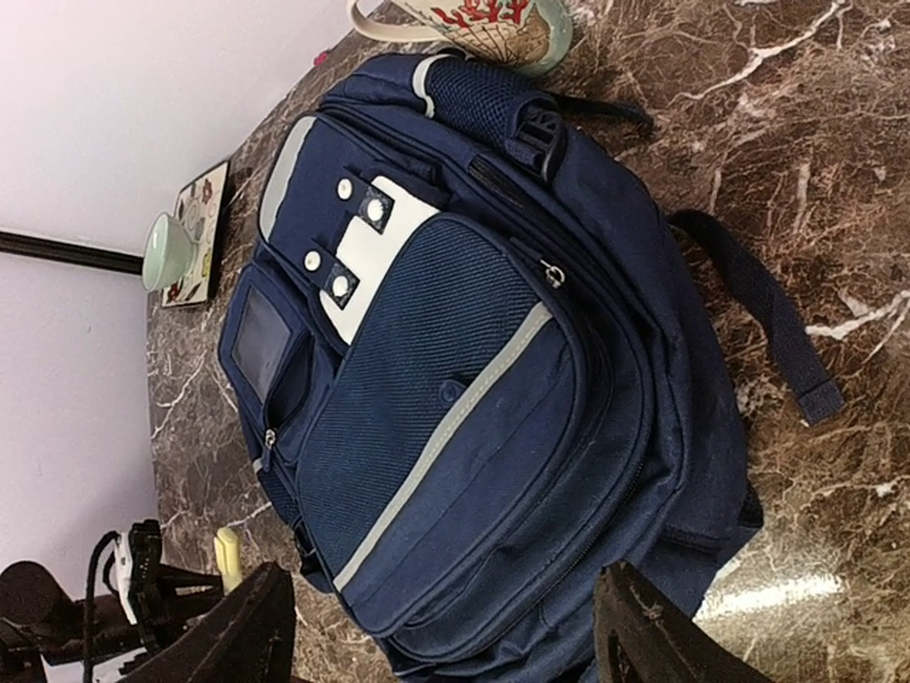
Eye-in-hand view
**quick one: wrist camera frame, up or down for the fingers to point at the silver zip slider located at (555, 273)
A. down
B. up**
B.

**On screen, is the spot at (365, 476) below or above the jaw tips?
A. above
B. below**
A.

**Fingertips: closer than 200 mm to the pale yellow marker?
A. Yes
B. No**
B.

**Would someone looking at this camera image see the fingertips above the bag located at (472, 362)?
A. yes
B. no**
B.

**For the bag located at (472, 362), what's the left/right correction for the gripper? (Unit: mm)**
right: 13 mm

